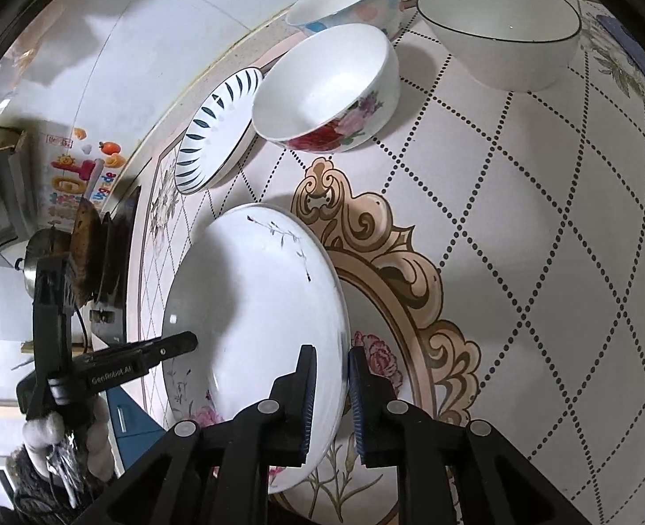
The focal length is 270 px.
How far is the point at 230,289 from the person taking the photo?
0.194m

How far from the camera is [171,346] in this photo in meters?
0.191

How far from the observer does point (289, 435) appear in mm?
65

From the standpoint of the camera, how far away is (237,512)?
3.5 cm

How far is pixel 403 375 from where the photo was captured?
14.8 cm

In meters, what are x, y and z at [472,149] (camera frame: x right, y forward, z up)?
(0.093, 0.143, 0.073)

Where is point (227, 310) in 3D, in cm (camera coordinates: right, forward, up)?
(-7.1, 19.5, -3.5)

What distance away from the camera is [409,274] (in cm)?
15.7

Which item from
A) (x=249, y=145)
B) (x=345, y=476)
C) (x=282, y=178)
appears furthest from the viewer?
(x=249, y=145)

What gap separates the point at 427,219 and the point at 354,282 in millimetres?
62

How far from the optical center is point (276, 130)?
0.604 ft

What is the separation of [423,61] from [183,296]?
0.910ft

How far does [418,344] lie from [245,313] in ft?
0.387

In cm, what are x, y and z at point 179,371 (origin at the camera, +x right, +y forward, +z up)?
(-12.2, 19.6, -8.9)

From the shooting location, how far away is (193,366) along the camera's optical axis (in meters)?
0.199

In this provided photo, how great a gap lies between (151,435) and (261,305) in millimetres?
1346

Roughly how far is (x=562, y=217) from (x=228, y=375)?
0.248m

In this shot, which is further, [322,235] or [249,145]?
[249,145]

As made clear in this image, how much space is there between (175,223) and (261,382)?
287 millimetres

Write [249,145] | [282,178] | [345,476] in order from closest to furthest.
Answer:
[345,476] < [282,178] < [249,145]

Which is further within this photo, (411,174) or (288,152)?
(288,152)

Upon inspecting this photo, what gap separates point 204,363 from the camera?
0.200 meters

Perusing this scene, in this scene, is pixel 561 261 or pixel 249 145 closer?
pixel 561 261
